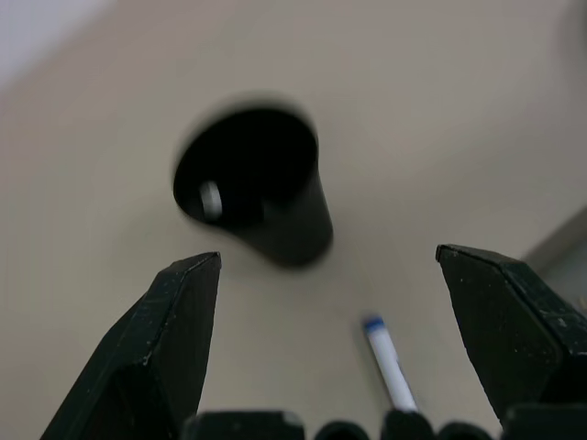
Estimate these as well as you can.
(1) What's the camera depth reading for the spot at pixel (215,272)?
Solution: About 0.100 metres
(2) Quick one: depth of the spot at pixel (202,269)?
Solution: About 0.088 metres
(3) Which sits in front relative to the camera, the spot at pixel (374,222) or the spot at pixel (374,407)?
Solution: The spot at pixel (374,407)
(4) How far from the camera would you say the spot at pixel (150,400) is?
Solution: About 0.061 metres
